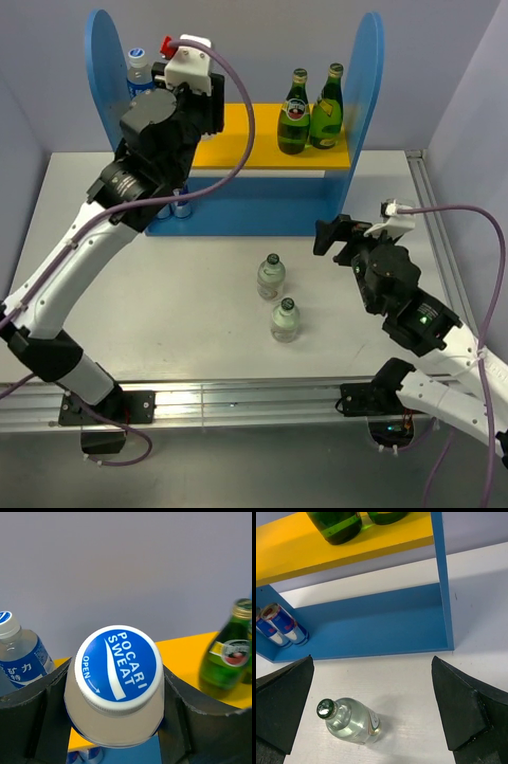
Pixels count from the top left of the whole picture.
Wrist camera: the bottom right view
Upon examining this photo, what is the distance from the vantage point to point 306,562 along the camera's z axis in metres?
0.295

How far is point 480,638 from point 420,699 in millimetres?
180

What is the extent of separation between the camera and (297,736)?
45.9 centimetres

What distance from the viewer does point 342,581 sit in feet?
2.295

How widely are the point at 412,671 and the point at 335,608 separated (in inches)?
12.45

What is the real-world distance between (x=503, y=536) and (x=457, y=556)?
12.5 cm

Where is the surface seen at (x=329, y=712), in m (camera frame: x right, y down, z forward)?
(-0.072, 0.101, 0.279)

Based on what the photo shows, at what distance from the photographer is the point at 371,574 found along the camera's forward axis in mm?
670

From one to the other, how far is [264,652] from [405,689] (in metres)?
0.405

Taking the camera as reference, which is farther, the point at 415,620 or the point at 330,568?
the point at 415,620

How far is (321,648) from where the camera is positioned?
55.9 centimetres

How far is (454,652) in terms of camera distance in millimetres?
444

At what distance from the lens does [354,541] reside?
0.919 feet

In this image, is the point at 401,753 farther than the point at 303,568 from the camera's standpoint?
Yes

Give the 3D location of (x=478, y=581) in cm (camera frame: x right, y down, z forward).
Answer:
(24.3, -14.4, 52.1)

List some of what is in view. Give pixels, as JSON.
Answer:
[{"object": "clear bottle", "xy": [348, 719]}]

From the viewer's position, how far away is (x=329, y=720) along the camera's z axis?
290 mm

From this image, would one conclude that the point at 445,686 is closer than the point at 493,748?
No
